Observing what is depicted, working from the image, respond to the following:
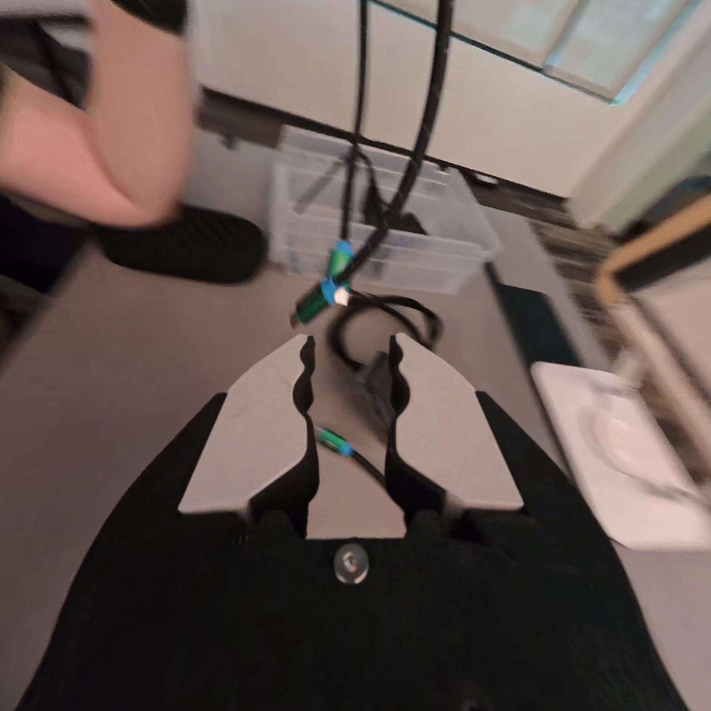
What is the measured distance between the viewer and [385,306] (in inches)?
16.48

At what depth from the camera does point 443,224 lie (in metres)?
0.522

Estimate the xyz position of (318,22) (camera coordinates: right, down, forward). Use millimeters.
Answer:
(-243, -2178, 1951)

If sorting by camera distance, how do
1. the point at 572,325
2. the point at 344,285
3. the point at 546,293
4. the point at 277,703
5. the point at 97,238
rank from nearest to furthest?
the point at 277,703 < the point at 344,285 < the point at 97,238 < the point at 572,325 < the point at 546,293

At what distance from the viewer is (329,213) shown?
51.8 centimetres

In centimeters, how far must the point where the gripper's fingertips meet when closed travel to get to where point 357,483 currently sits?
19.1

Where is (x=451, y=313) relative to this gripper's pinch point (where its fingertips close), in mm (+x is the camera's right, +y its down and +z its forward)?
(148, -57, 313)

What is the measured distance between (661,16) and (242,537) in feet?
12.105

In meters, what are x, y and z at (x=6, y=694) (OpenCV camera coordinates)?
(-0.201, 0.196, 0.172)

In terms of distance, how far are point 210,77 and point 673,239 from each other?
296.8 cm

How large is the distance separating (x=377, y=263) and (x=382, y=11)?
2.592m

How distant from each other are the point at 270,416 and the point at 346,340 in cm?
29.5

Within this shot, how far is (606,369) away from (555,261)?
220.3cm

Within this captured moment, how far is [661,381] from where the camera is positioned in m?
0.271

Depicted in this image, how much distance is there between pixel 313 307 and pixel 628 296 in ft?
1.170

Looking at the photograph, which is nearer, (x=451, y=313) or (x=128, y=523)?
(x=128, y=523)

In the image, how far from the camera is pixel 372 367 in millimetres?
276

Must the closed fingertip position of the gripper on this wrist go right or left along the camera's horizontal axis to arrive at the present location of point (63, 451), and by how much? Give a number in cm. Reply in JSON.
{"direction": "left", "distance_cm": 23.6}

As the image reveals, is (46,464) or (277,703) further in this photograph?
(46,464)

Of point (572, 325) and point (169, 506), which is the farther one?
point (572, 325)

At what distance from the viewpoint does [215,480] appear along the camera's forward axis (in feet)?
0.222

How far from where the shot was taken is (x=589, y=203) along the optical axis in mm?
2741

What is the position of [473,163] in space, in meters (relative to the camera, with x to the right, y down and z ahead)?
(1.057, -1.721, 2.674)

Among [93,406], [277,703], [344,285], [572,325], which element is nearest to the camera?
[277,703]

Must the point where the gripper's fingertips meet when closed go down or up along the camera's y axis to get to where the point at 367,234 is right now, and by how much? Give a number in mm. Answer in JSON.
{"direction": "up", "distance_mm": 137}

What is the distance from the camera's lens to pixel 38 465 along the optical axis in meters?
0.233

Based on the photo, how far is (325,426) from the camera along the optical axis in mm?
309
